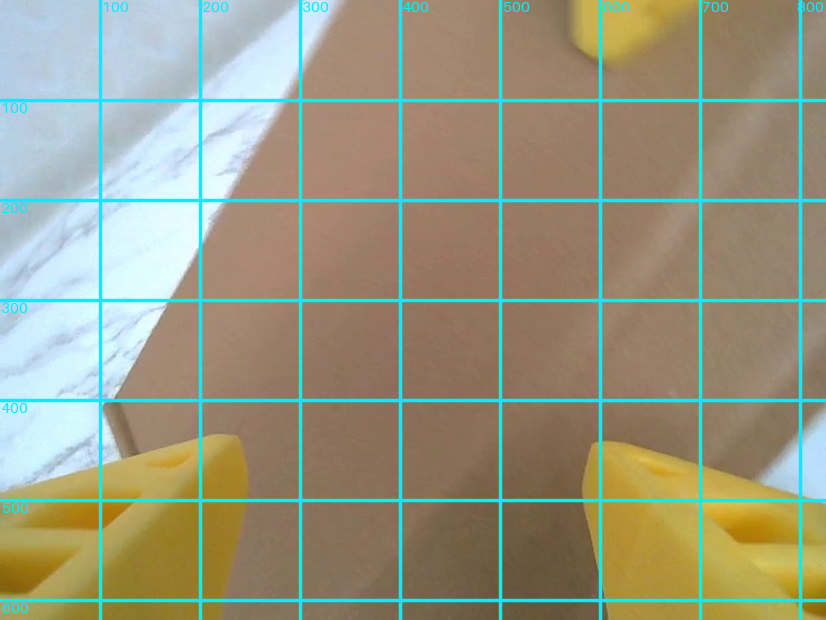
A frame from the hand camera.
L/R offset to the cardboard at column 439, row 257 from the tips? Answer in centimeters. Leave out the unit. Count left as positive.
-0.6

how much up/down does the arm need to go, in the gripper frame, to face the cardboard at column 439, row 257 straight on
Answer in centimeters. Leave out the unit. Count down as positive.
-0.9

